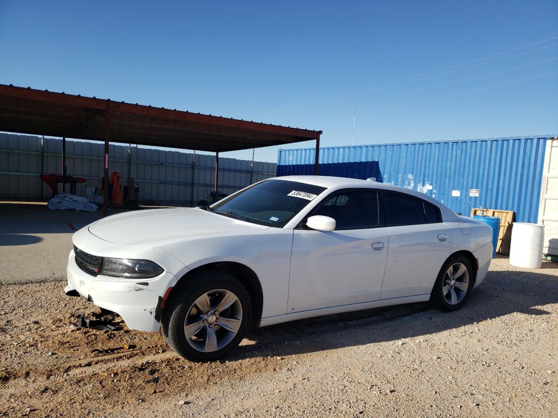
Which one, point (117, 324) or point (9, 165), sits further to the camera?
point (9, 165)

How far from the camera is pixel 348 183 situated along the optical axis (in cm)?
448

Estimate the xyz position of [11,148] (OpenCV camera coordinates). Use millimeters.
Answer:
(-12730, -2890, 19938)

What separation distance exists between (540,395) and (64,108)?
13755 mm

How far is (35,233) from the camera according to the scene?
9.58 meters

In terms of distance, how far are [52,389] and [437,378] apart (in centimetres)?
288

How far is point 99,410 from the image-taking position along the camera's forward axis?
8.59 feet

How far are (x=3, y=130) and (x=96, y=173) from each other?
4.42 metres

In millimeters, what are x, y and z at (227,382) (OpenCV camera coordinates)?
(-382, 1287, 3100)

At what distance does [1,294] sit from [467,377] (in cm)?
496

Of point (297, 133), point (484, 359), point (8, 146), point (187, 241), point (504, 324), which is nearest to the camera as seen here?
point (187, 241)

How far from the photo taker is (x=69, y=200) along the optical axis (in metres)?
16.3

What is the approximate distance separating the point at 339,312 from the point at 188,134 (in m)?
14.6

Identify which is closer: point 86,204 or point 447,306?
point 447,306

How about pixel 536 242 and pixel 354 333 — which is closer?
pixel 354 333

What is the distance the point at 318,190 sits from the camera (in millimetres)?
4305

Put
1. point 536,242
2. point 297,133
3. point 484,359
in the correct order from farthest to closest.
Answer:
point 297,133, point 536,242, point 484,359

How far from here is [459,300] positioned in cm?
532

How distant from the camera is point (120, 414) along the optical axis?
2604mm

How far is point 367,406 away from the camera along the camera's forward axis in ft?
9.51

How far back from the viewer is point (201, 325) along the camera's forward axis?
332cm

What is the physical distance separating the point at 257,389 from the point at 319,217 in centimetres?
153

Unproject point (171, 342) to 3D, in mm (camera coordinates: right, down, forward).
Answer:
(-820, 1019, 3201)
